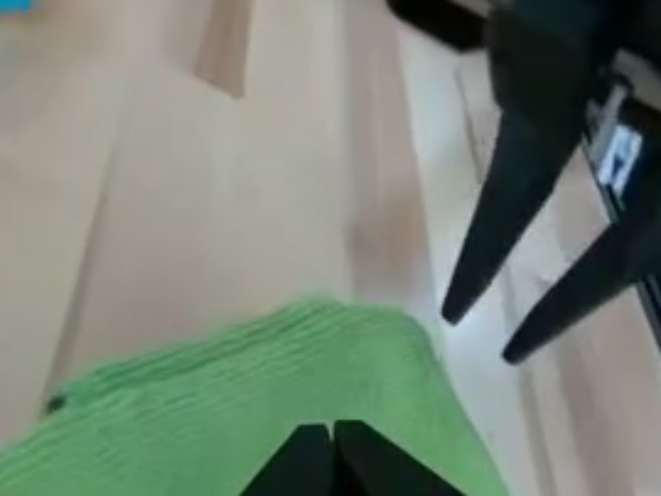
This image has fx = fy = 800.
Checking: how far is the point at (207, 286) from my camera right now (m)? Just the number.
0.241

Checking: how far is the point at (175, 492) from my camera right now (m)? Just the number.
0.185

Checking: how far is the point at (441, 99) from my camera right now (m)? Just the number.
0.440

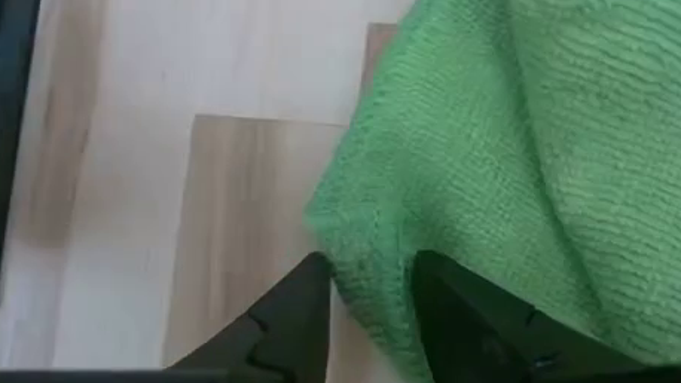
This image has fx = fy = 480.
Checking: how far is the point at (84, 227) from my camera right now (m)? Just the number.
0.130

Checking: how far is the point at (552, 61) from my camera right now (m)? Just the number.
0.105

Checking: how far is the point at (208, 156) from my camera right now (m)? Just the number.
0.125

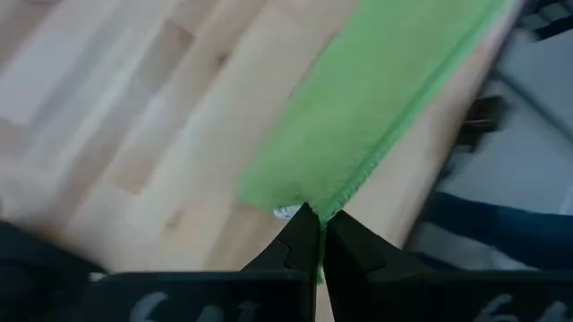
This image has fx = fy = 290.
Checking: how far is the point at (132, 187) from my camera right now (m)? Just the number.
0.316

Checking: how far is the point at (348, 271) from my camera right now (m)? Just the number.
0.068

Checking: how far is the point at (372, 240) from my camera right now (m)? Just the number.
0.072

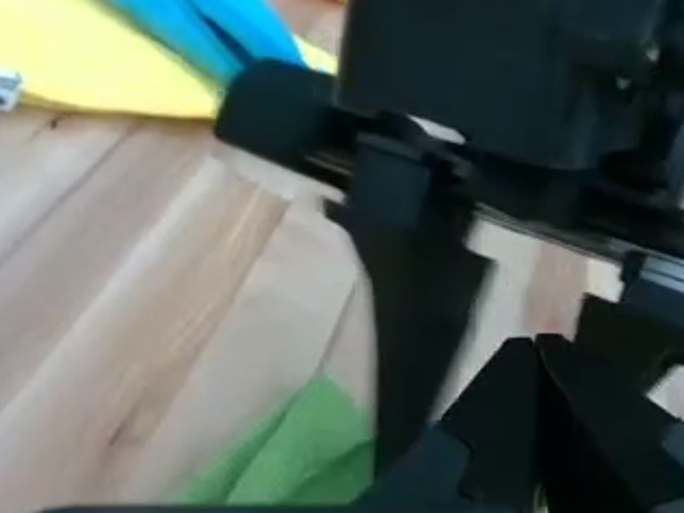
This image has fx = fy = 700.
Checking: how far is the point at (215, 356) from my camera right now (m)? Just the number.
0.284

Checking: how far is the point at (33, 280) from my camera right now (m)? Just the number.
0.274

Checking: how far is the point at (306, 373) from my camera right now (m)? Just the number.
0.297

